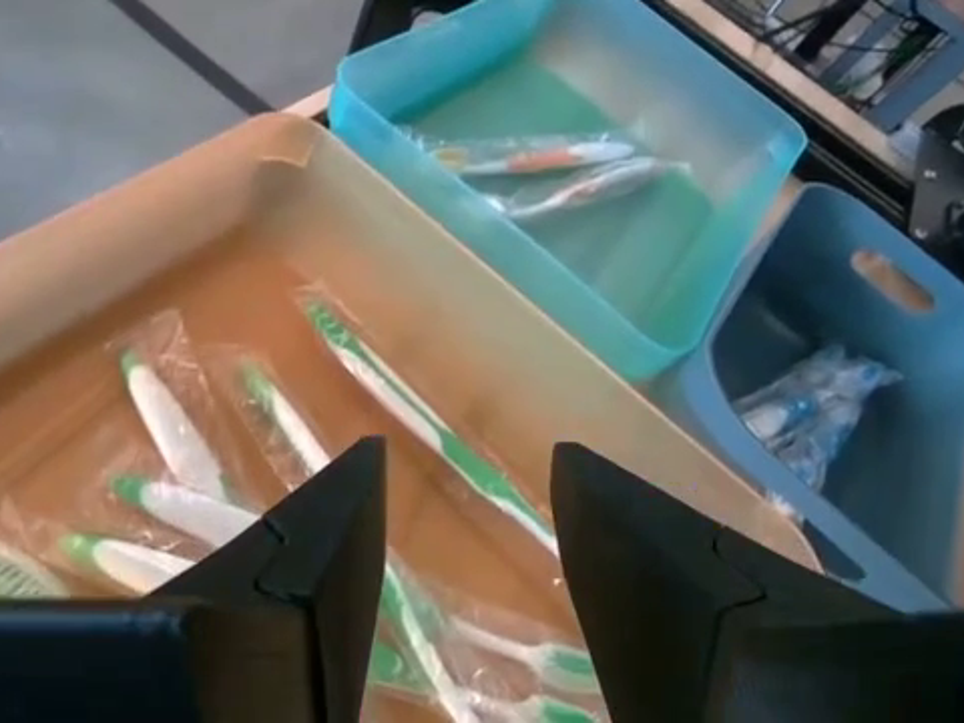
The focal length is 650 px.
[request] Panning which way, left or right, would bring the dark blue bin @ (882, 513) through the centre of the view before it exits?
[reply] right
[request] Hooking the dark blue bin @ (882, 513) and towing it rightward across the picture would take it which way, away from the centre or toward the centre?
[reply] away from the centre
